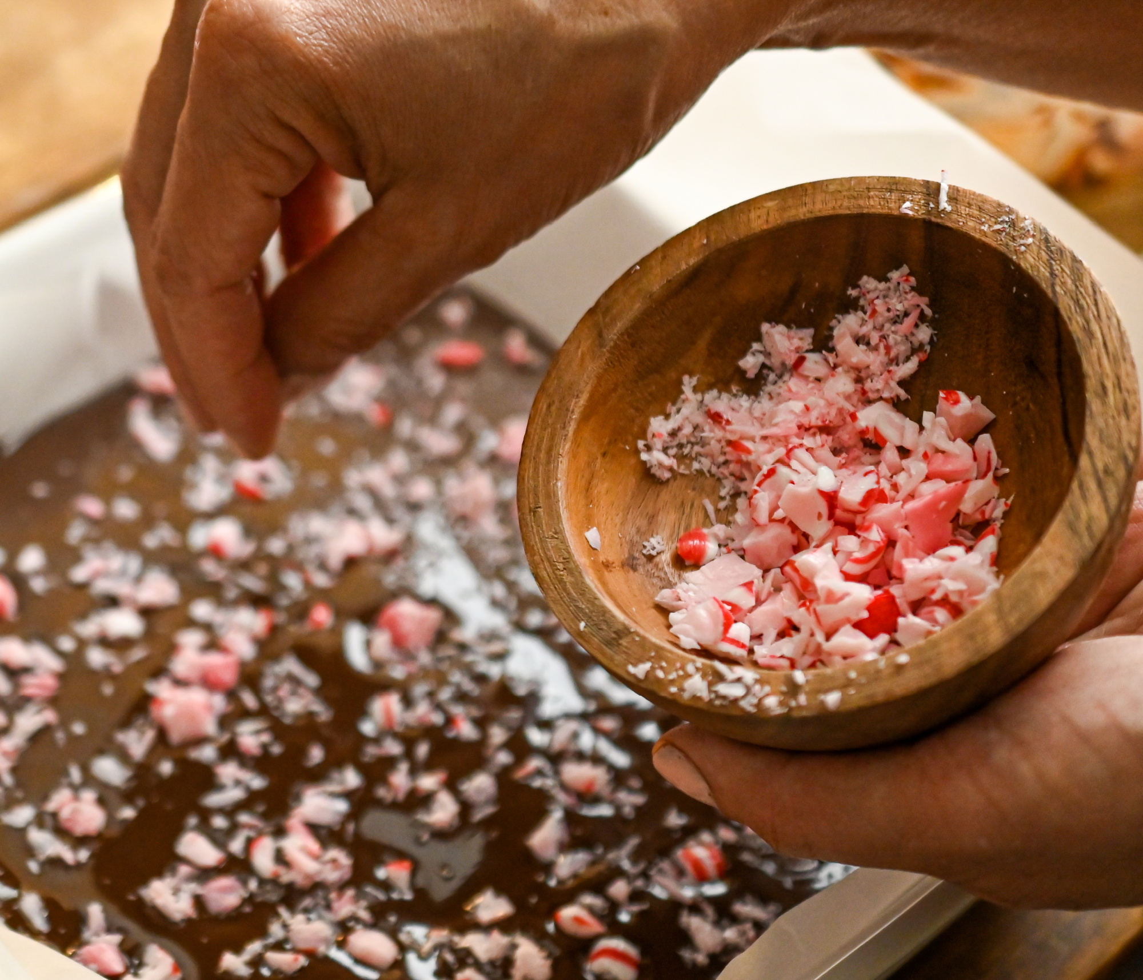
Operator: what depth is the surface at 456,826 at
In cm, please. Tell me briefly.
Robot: The camera is 38.6 centimeters from the surface at 456,826.
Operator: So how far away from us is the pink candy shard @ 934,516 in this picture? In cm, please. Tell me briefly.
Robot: Its depth is about 30.2 centimeters.
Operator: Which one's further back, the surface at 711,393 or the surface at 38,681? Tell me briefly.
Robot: The more distant is the surface at 38,681.
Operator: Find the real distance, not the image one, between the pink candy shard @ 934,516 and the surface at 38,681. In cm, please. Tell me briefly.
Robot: Roughly 21.9 centimeters.
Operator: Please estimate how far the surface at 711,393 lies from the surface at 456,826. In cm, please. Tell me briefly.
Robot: My estimate is 11.4 centimeters.
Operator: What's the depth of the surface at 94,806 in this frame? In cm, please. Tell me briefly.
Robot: Looks like 39.4 centimeters.
